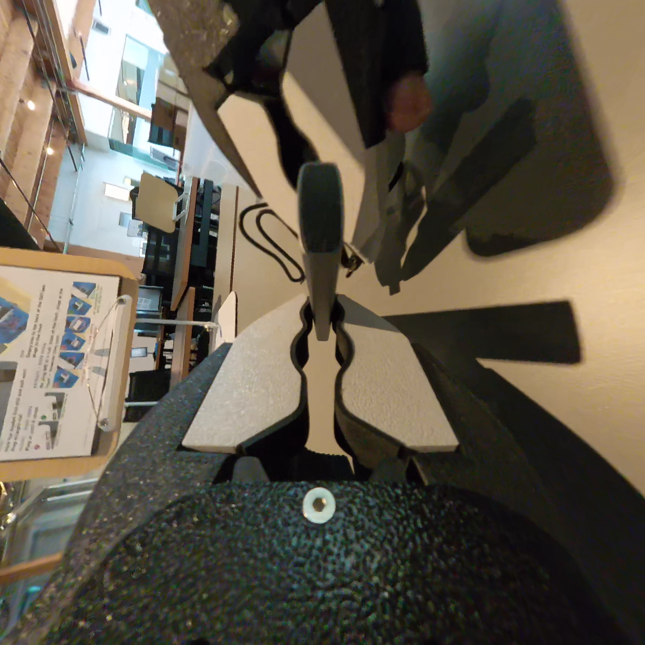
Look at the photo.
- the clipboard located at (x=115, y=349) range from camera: 43 cm
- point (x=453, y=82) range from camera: 14 cm
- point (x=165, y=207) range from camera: 179 cm
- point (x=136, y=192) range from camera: 249 cm
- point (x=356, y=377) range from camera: 8 cm
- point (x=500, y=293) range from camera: 11 cm
